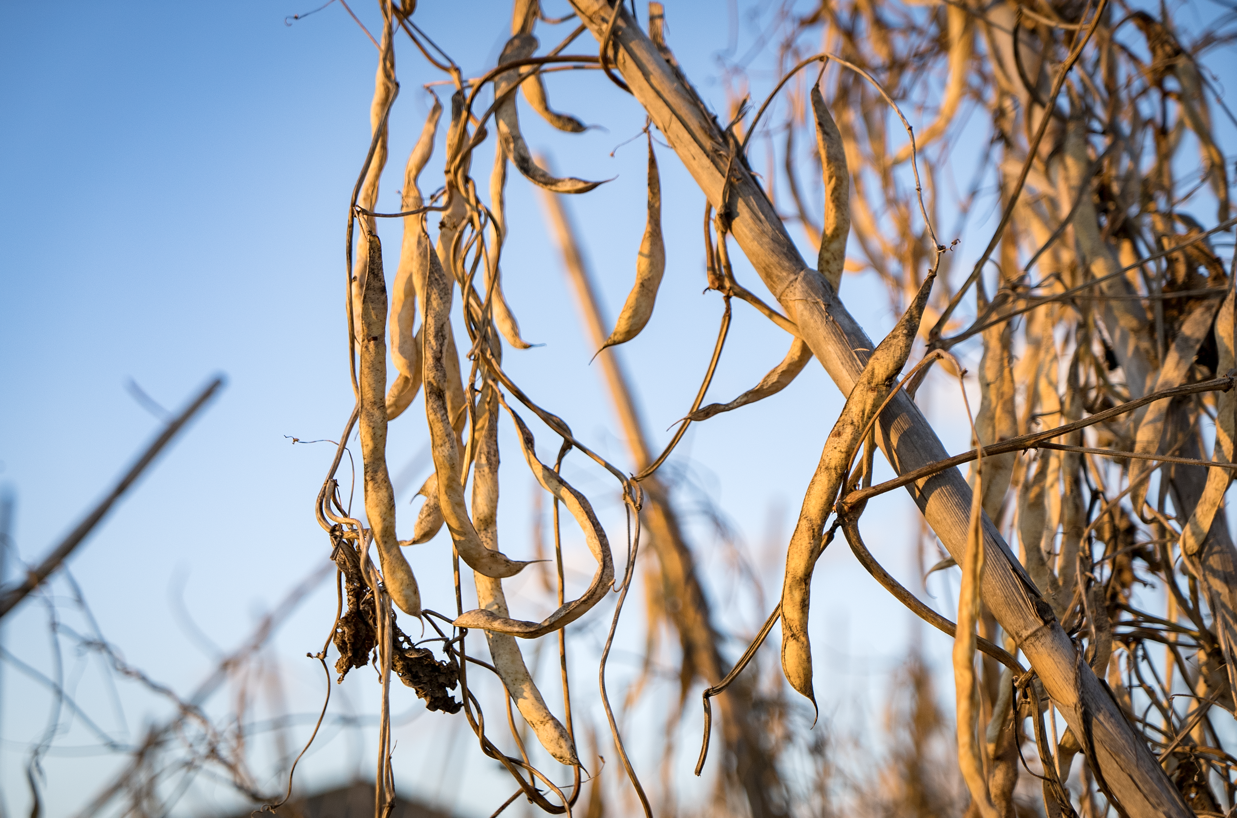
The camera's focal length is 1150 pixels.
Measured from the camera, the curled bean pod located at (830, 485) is 0.354 meters away.
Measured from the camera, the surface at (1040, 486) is 0.502 meters away.
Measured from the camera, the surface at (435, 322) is 0.407 meters away.
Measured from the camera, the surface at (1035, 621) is 0.335 meters away.
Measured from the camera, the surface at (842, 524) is 0.358 meters away.
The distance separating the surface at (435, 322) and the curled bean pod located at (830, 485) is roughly 0.151 meters.
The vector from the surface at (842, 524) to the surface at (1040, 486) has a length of 0.184 meters.
